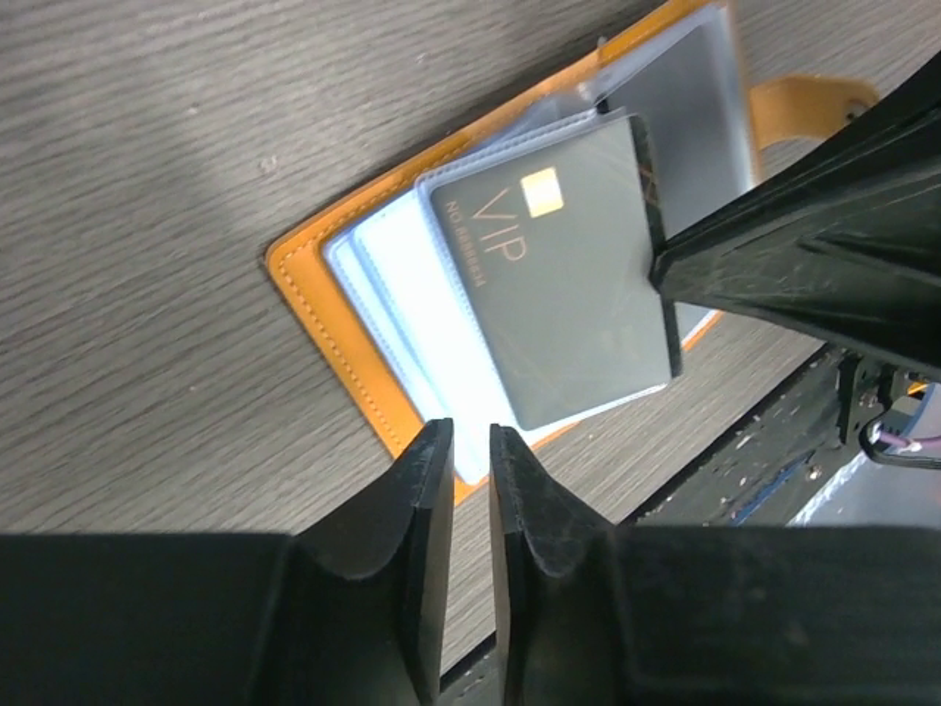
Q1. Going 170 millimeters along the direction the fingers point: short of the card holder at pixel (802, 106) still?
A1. No.

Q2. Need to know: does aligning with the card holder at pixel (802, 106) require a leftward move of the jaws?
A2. No.

